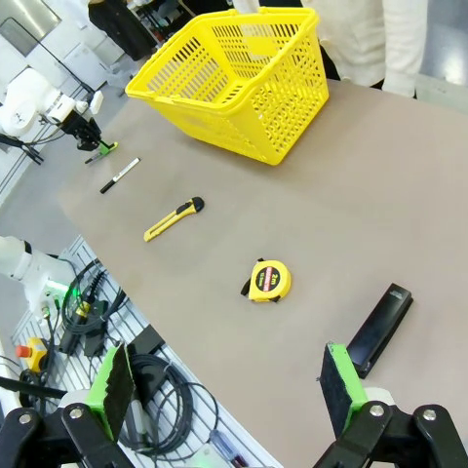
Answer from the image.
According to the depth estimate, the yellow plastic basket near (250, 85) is 452 mm from the camera.
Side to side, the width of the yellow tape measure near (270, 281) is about 61 mm.
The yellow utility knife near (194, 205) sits 670 mm from the camera.
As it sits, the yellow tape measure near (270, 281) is 23 mm tall.
